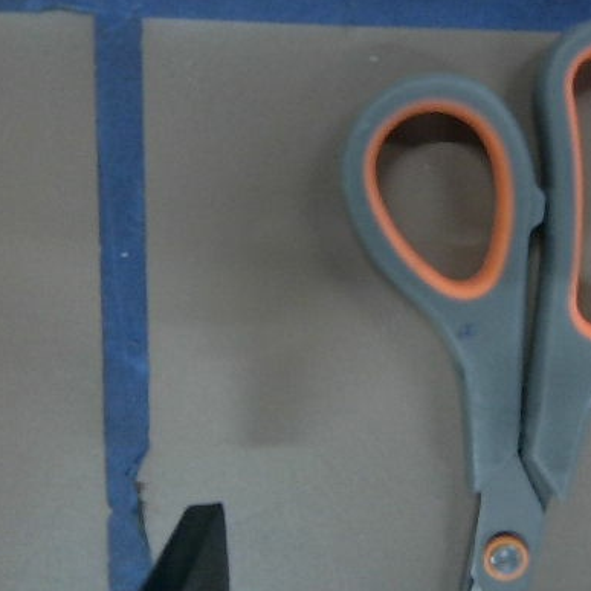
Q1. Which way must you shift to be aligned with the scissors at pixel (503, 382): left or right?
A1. right

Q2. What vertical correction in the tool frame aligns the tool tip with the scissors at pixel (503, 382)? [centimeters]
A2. 3.0 up

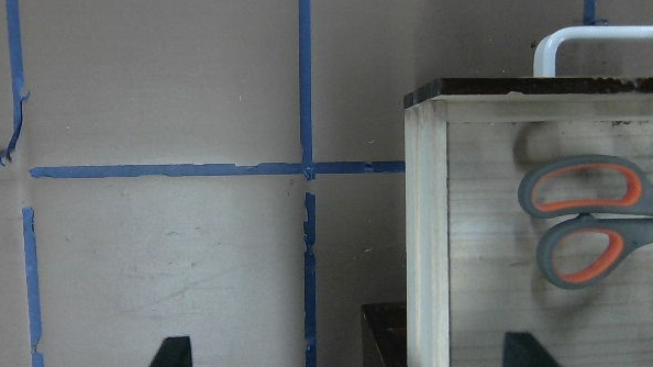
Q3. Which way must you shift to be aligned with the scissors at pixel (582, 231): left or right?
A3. right

